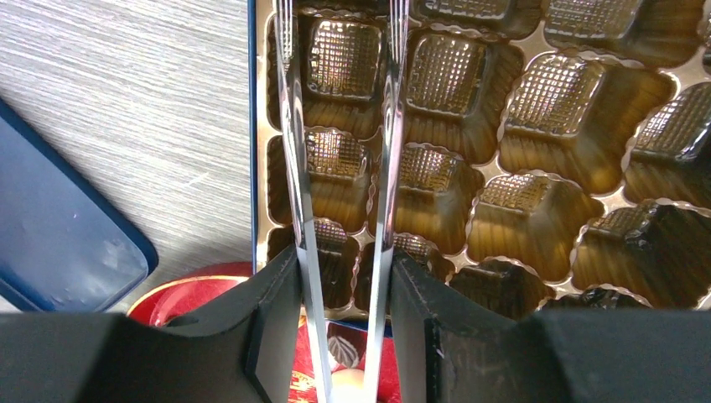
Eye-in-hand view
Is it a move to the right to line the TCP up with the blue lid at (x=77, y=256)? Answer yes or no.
no

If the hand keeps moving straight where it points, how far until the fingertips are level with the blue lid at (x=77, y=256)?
3.0 in

